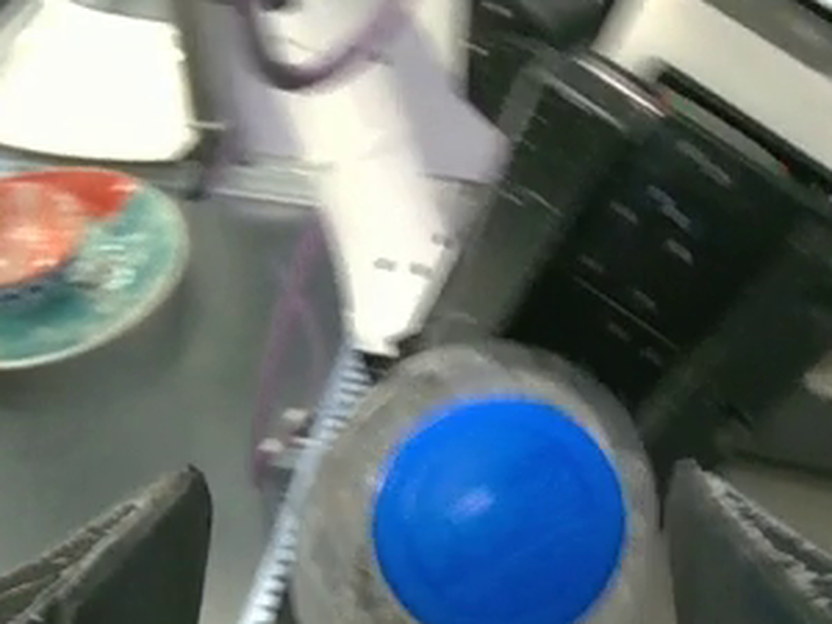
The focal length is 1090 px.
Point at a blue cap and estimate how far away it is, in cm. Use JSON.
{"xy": [500, 506], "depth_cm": 12.2}
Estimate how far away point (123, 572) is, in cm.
10.9
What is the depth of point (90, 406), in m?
0.755
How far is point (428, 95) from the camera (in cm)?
85.0
